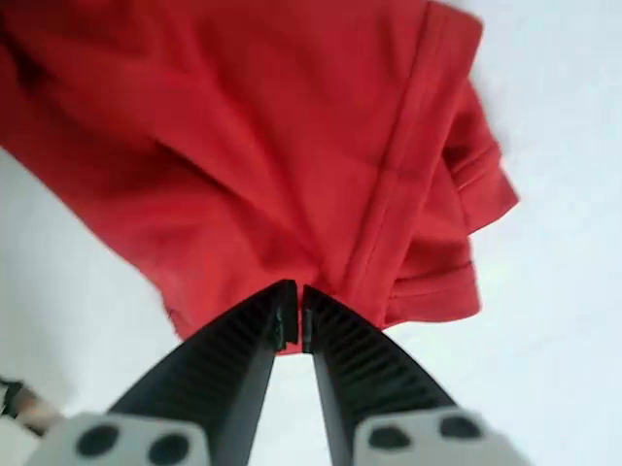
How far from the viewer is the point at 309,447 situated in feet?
0.795

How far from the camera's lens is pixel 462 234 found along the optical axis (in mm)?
158

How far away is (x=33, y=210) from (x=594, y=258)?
0.243 m

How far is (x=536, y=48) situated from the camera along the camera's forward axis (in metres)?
0.157

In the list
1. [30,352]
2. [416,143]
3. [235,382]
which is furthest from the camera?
[30,352]

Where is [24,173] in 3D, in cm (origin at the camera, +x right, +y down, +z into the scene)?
(-12.1, -2.5, 18.0)

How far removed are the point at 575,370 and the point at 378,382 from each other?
17.6 centimetres

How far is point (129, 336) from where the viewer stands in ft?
0.701

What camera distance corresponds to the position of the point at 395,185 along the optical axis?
6.13 inches

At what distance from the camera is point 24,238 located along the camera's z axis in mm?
192

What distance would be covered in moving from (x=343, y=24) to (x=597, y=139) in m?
0.108

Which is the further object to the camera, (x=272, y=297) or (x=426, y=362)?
(x=426, y=362)

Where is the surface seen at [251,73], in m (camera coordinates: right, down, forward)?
(-0.023, -0.055, 0.150)

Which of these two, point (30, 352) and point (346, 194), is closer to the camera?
point (346, 194)

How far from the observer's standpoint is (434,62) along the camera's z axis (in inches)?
5.79

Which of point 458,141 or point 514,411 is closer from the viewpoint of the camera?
point 458,141

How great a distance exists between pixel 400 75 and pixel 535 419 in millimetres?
194

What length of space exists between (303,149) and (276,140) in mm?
10

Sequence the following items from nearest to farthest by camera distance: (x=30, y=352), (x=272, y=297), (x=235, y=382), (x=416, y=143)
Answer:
1. (x=235, y=382)
2. (x=272, y=297)
3. (x=416, y=143)
4. (x=30, y=352)

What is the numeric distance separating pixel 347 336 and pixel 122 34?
0.383 ft

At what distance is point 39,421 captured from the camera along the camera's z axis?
236 millimetres

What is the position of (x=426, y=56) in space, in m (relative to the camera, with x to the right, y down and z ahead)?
(0.035, -0.059, 0.147)

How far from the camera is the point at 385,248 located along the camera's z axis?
15.9 centimetres
